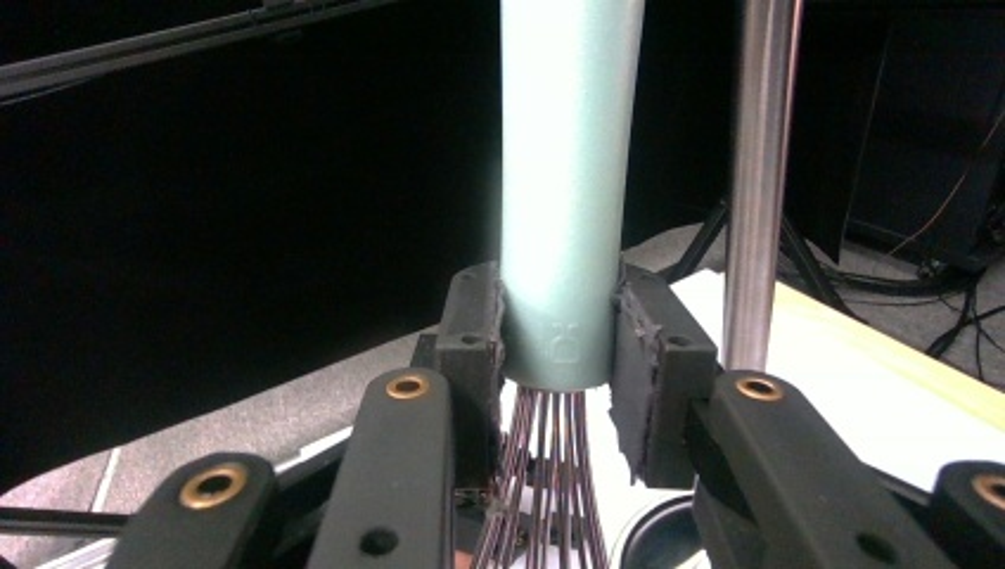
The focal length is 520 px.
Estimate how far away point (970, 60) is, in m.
1.096
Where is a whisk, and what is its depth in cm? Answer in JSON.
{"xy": [570, 39], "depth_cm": 8.3}
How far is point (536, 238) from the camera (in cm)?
9.4
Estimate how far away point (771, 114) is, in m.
0.161
